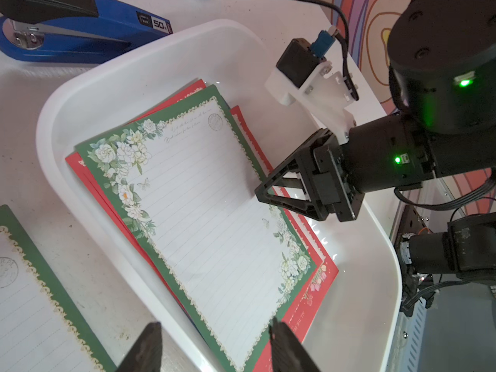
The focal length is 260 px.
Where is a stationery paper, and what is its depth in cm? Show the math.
Position in the image: (176, 170)
Edges: (145, 118), (272, 317)
Apparent span = √((272 - 145)² + (317 - 118)²) = 236 px
Actual span ≈ 24.0 cm
Distance from the camera = focal length · actual span / apparent span = 260 · 24.0 / 236 = 26.4 cm
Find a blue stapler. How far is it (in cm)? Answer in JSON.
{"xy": [58, 24], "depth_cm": 20.6}
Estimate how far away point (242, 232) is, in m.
0.291
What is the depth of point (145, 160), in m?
0.252
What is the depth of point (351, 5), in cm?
55.6
